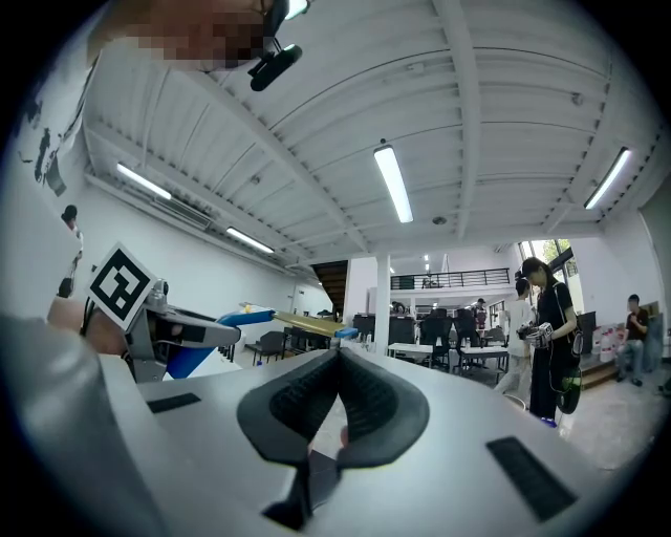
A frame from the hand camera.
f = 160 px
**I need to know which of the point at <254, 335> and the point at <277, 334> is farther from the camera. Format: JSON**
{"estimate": "point at <254, 335>"}

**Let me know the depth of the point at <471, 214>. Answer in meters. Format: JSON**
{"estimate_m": 2.27}

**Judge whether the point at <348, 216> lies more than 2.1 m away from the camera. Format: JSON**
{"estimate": true}

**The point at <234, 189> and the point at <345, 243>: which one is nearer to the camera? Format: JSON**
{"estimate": "point at <234, 189>"}

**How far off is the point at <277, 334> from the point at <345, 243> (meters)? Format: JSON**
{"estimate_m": 2.65}

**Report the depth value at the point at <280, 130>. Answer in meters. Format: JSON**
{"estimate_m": 1.43}

